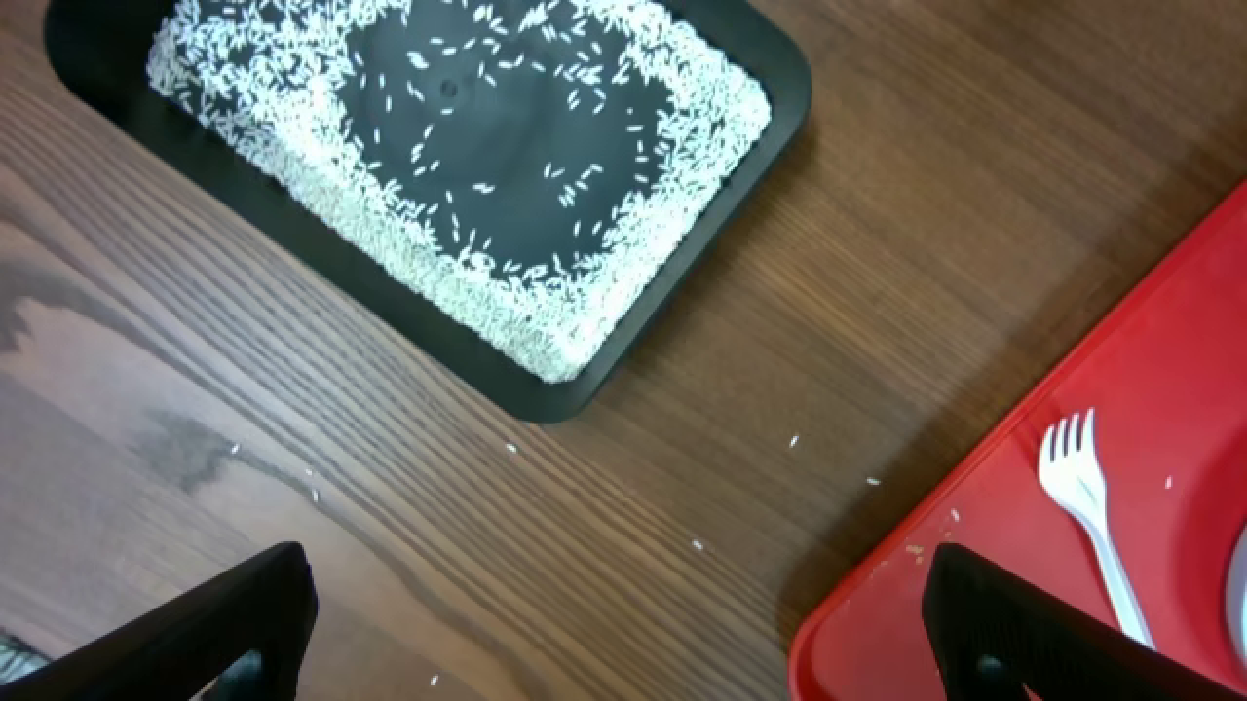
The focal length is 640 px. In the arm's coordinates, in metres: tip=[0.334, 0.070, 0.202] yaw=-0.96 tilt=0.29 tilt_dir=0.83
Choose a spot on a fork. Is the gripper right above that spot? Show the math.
Fork: pixel (1072, 476)
Spot straight below the gripper: (651, 348)
Offset right in the image ≈ 0.200 m
Offset up in the image ≈ -0.054 m
Image right, in the arm's axes = (cos(yaw), sin(yaw)) = (cos(-0.96), sin(-0.96)) = (0.574, -0.819)
Image up, in the arm's axes = (-sin(yaw), cos(yaw)) = (0.819, 0.574)
Move = offset right · image right + offset up · image up = 0.200 · (0.574, -0.819) + (-0.054) · (0.819, 0.574) = (0.071, -0.195) m
Goal = tip + move = (0.334, 0.070) + (0.071, -0.195) = (0.405, -0.125) m
Distance to move = √(0.071² + (-0.195)²) = 0.208 m
Lined up (within 0.02 m)? 0.208 ≥ 0.02, so no
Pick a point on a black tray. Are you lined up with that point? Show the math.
Black tray: pixel (98, 30)
Spot straight below the gripper: (651, 348)
Offset right in the image ≈ -0.240 m
Offset up in the image ≈ 0.137 m
Image right, in the arm's axes = (cos(yaw), sin(yaw)) = (cos(-0.96), sin(-0.96)) = (0.574, -0.819)
Image up, in the arm's axes = (-sin(yaw), cos(yaw)) = (0.819, 0.574)
Move = offset right · image right + offset up · image up = -0.240 · (0.574, -0.819) + 0.137 · (0.819, 0.574) = (-0.026, 0.275) m
Goal = tip + move = (0.334, 0.070) + (-0.026, 0.275) = (0.308, 0.345) m
Distance to move = √((-0.026)² + 0.275²) = 0.276 m
Lined up (within 0.02 m)? 0.276 ≥ 0.02, so no
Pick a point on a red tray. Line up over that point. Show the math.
Red tray: pixel (1154, 368)
Spot straight below the gripper: (651, 348)
Offset right in the image ≈ 0.230 m
Offset up in the image ≈ -0.002 m
Image right, in the arm's axes = (cos(yaw), sin(yaw)) = (cos(-0.96), sin(-0.96)) = (0.574, -0.819)
Image up, in the arm's axes = (-sin(yaw), cos(yaw)) = (0.819, 0.574)
Move = offset right · image right + offset up · image up = 0.230 · (0.574, -0.819) + (-0.002) · (0.819, 0.574) = (0.130, -0.190) m
Goal = tip + move = (0.334, 0.070) + (0.130, -0.190) = (0.464, -0.120) m
Distance to move = √(0.130² + (-0.190)²) = 0.230 m
Lined up to begin with (within 0.02 m)? 0.230 ≥ 0.02, so no
